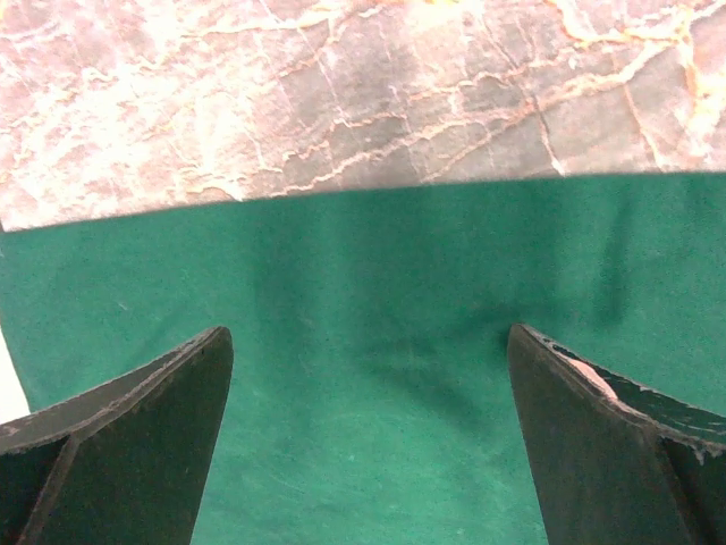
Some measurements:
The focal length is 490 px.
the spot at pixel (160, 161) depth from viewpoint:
16.9 cm
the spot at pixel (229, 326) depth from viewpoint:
18.0 cm
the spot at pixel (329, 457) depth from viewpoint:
18.4 cm
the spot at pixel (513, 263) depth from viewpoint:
14.4 cm
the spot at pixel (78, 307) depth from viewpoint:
19.9 cm
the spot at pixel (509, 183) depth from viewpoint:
13.8 cm
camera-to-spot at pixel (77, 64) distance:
16.8 cm
